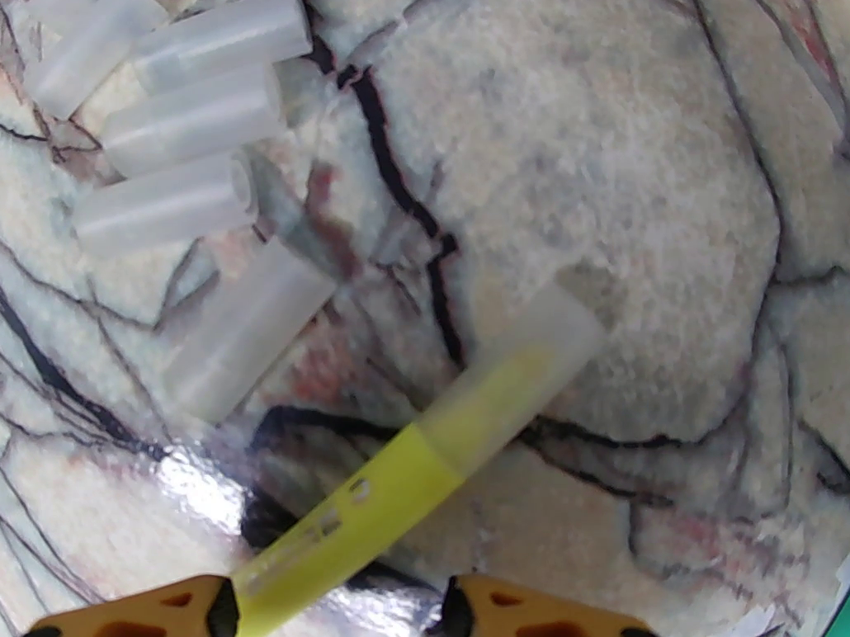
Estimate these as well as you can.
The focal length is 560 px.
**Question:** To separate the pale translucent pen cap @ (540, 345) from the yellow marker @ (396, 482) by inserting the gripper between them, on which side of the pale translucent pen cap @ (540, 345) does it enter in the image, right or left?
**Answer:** left

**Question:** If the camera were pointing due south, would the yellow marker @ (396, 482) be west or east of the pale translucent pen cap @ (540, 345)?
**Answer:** east

